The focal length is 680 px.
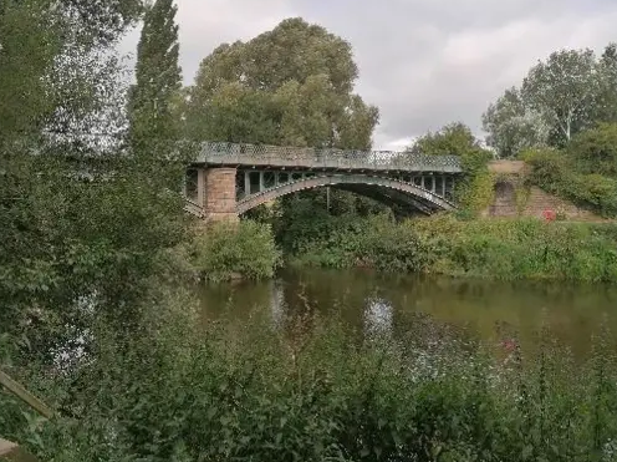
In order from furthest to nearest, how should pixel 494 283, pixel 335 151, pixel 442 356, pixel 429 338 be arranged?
pixel 335 151
pixel 494 283
pixel 429 338
pixel 442 356

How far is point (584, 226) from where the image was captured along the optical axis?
29.8 m

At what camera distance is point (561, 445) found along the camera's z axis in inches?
182

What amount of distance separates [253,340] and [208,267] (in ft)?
65.3

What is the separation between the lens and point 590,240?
92.5 ft

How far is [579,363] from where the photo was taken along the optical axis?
41.3 feet

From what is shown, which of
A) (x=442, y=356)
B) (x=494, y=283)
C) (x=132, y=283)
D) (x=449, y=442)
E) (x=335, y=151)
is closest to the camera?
(x=449, y=442)

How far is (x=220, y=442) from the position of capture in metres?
4.31

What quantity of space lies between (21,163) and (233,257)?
1802cm

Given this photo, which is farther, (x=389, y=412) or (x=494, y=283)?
(x=494, y=283)

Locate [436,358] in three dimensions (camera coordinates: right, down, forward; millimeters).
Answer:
(1335, 1326, 7168)

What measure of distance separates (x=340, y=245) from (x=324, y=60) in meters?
13.6

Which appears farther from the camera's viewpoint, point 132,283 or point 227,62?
point 227,62

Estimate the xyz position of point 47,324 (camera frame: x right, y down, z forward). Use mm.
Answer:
(-3077, 1099, 8058)

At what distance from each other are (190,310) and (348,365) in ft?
15.8

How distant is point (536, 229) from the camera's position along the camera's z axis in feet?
98.2

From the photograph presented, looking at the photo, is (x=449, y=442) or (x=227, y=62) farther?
(x=227, y=62)

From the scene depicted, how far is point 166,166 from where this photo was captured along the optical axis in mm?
9577

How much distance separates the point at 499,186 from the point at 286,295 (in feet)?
62.2

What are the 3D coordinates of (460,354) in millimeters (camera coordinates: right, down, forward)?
(1814, 1464, 8152)

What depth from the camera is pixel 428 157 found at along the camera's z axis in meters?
36.8

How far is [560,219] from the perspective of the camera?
33.9 metres

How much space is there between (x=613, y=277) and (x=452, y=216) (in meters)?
10.1
